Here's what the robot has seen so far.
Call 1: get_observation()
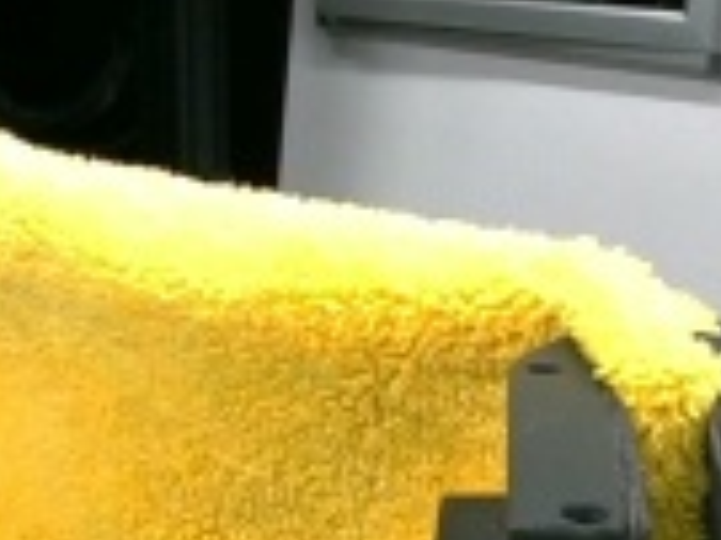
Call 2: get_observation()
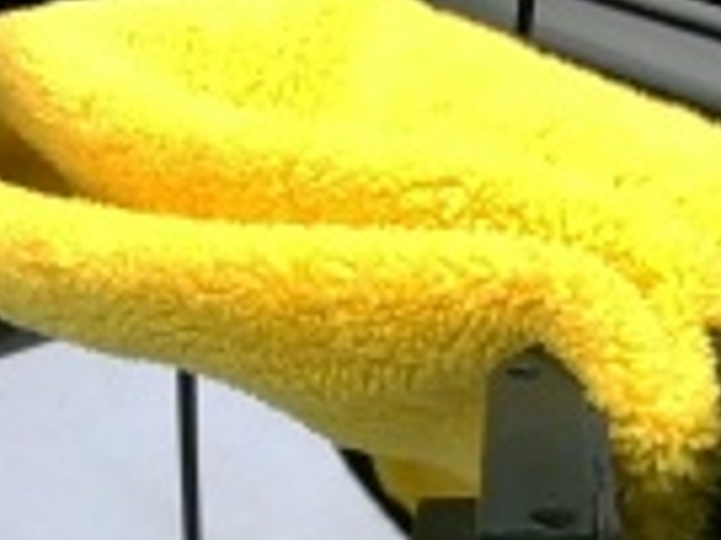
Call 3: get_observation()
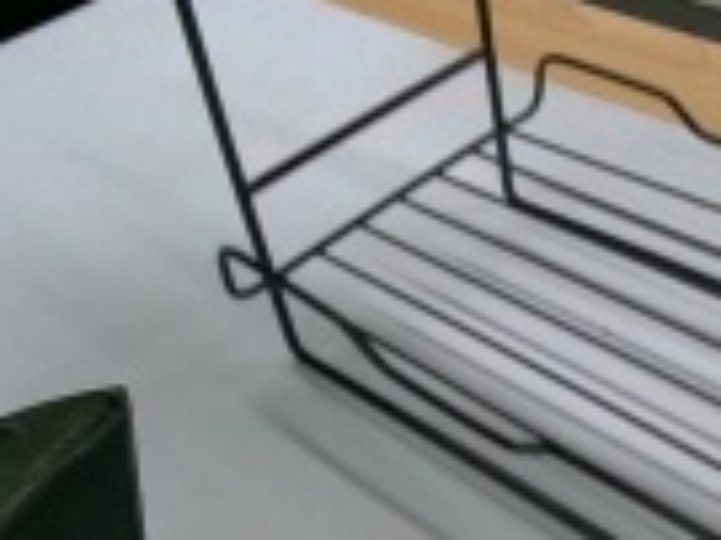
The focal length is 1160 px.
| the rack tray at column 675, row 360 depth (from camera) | 35.1 cm |
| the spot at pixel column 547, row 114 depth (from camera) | 48.1 cm |
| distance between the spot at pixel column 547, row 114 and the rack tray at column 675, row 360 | 16.0 cm |
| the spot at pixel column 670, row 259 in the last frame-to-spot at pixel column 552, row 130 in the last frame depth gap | 8.5 cm |
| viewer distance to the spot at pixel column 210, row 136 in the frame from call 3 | 51.8 cm |
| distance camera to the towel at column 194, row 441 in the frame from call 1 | 14.9 cm |
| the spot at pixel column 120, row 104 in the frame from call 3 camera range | 55.6 cm |
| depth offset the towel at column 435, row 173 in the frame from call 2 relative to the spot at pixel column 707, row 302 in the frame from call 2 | 2.2 cm |
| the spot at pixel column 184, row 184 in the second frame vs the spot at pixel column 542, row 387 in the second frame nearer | The spot at pixel column 542, row 387 in the second frame |
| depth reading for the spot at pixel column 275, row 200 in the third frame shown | 46.7 cm |
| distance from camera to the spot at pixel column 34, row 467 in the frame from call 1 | 17.2 cm |
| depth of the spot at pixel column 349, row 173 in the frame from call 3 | 47.1 cm |
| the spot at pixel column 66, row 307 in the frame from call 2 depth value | 14.3 cm |
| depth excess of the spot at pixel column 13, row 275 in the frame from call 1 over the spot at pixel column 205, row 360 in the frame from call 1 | 2.5 cm |
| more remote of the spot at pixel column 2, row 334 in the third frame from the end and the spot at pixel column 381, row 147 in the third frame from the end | The spot at pixel column 381, row 147 in the third frame from the end |
